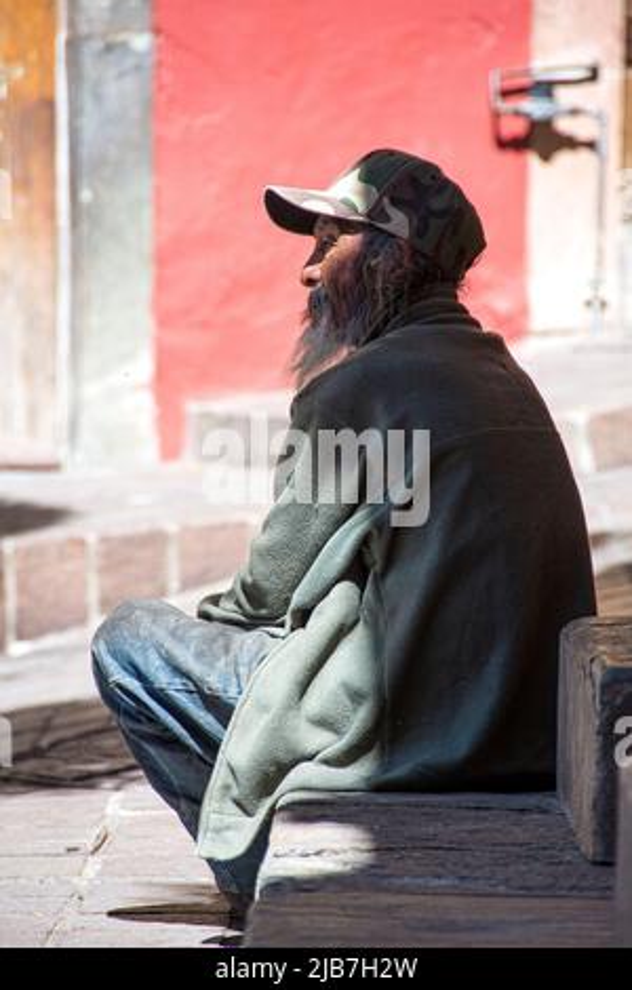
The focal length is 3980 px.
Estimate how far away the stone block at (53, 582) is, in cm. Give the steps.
Edge pixels: (48, 538), (48, 634)
Actual size ≈ 31.2 cm
Size in pixels = 634 − 538 = 96 px
Depth = focal length × actual size ÷ size in pixels = 3980 × 31.2 ÷ 96 = 1293.5 cm
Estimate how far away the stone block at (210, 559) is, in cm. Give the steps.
Edge pixels: (178, 546), (249, 546)
Actual size ≈ 24.1 cm
Size in pixels = 249 − 178 = 71 px
Depth = focal length × actual size ÷ size in pixels = 3980 × 24.1 ÷ 71 = 1351.0 cm
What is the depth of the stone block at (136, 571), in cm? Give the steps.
Edge pixels: (107, 536), (106, 612)
Actual size ≈ 25.2 cm
Size in pixels = √((107 − 106)² + (612 − 536)²) = 76 px
Depth = focal length × actual size ÷ size in pixels = 3980 × 25.2 ÷ 76 = 1319.7 cm
